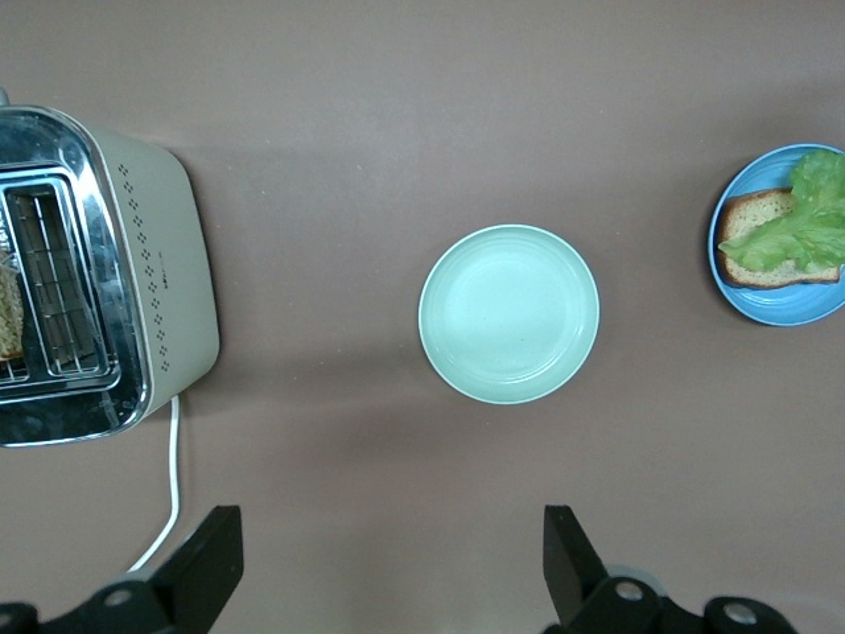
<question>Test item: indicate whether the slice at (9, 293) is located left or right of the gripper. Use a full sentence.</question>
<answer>Relative to the gripper, the slice at (9, 293) is on the left.</answer>
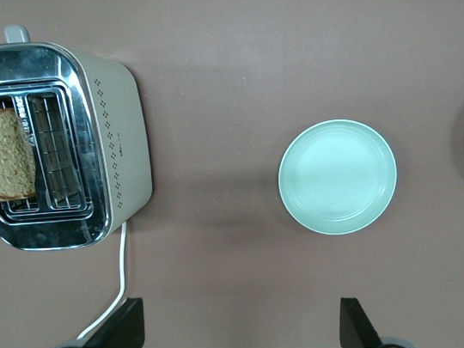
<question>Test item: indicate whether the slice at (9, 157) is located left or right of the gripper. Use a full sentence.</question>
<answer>Relative to the gripper, the slice at (9, 157) is on the left.</answer>
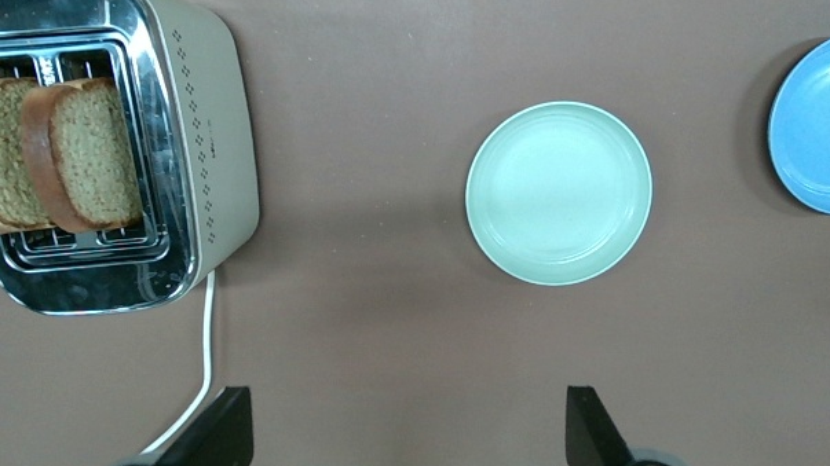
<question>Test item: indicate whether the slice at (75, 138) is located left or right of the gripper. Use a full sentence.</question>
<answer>Relative to the gripper, the slice at (75, 138) is on the left.</answer>
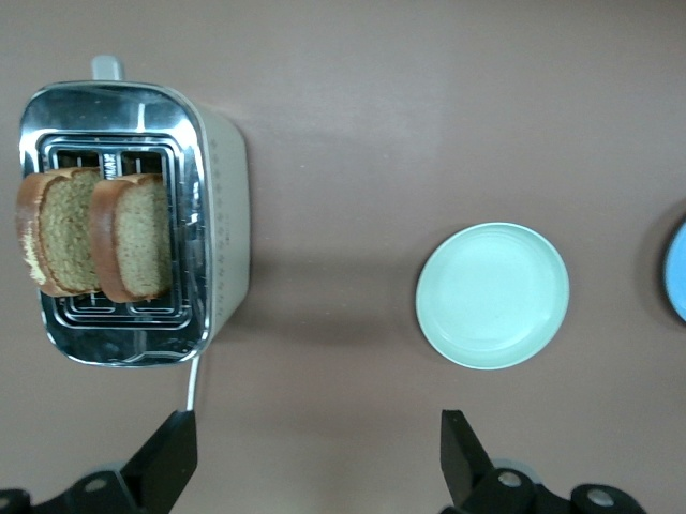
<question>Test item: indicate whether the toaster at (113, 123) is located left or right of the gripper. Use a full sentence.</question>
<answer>Relative to the gripper, the toaster at (113, 123) is on the left.</answer>
